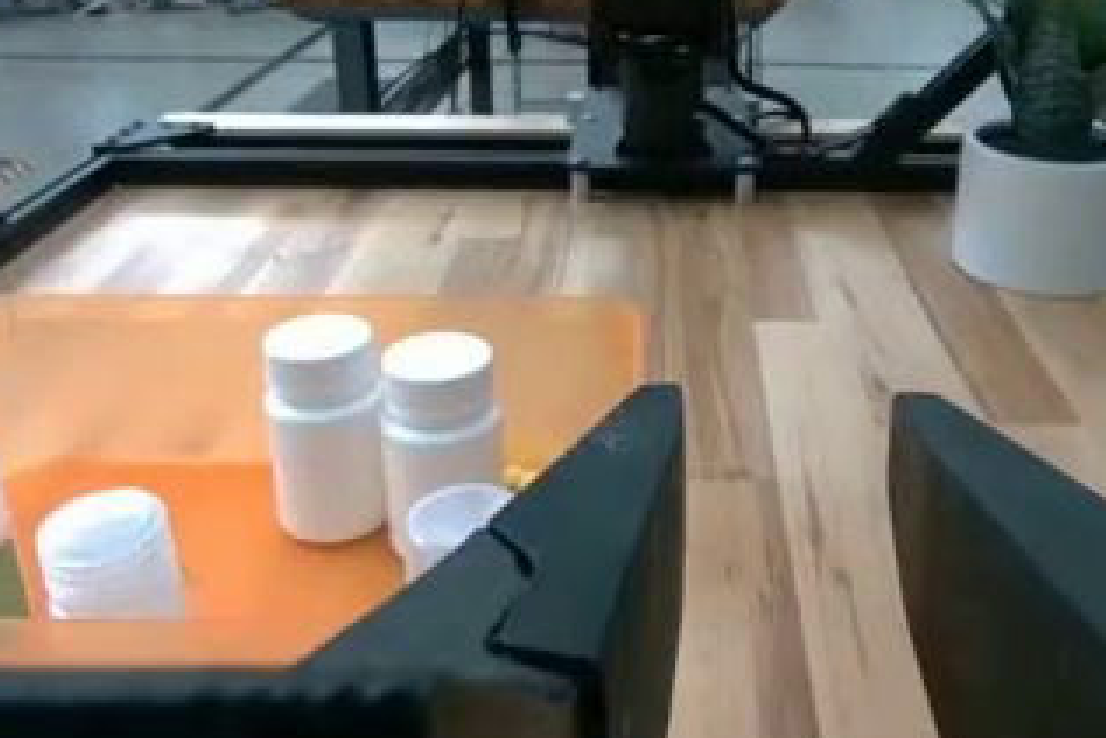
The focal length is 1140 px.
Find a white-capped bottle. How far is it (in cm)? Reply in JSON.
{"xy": [446, 417], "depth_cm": 36.4}
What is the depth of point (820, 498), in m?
0.431
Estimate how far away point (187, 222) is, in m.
0.698
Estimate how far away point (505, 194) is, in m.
0.753
